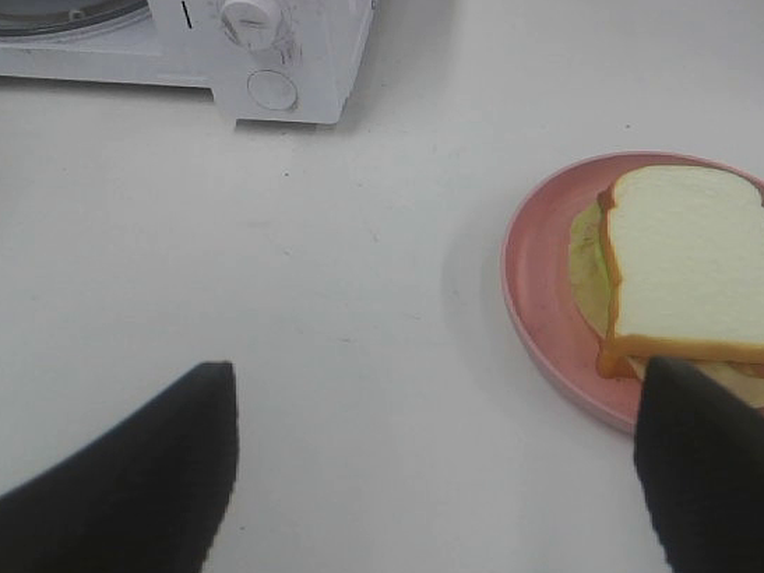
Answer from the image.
the pink plate at (542, 271) horizontal side vs hand ... Right
gap fingertips the sandwich at (703, 271) ... 30.5 centimetres
